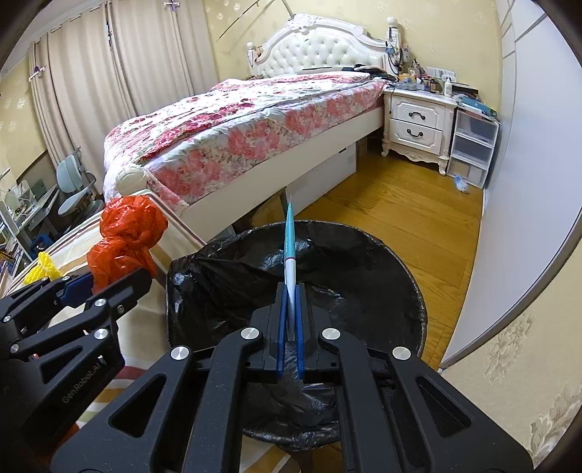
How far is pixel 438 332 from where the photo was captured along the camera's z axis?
0.643m

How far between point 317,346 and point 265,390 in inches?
8.47

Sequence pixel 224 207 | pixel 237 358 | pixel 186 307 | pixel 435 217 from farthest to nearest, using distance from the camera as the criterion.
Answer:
pixel 435 217, pixel 224 207, pixel 186 307, pixel 237 358

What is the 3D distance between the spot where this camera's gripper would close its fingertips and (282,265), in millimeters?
183

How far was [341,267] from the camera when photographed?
0.980 feet

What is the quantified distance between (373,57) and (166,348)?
7.261 feet

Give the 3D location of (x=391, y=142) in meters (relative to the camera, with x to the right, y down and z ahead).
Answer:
(0.771, -0.711, 1.503)

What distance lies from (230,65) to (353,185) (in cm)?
282.6

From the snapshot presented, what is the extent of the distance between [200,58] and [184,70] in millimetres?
313

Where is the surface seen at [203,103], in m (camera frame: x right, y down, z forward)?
(-0.610, -0.905, 1.264)

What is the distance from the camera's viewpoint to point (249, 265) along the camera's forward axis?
0.305 metres

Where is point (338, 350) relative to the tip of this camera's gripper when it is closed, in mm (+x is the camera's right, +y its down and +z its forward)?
(15, 4, -59)

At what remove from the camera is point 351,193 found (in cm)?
132.8

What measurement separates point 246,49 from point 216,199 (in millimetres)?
2835

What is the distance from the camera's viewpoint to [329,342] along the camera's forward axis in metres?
0.074

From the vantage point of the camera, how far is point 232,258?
0.974 feet

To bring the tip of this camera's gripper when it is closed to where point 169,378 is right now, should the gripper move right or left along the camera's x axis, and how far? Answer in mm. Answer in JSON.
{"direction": "left", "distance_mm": 39}

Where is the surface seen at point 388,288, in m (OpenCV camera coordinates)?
(0.114, 0.063, 0.242)

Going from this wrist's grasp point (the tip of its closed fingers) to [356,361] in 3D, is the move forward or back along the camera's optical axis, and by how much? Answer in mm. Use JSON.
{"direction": "back", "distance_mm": 66}

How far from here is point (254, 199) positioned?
91.1 cm

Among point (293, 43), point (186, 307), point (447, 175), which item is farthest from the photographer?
point (293, 43)

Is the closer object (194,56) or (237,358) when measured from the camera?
(237,358)

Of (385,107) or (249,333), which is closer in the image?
(249,333)

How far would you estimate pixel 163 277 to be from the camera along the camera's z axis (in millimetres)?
263

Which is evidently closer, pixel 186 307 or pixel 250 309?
pixel 186 307

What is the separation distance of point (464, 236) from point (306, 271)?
1083 mm

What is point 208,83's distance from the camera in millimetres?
2491
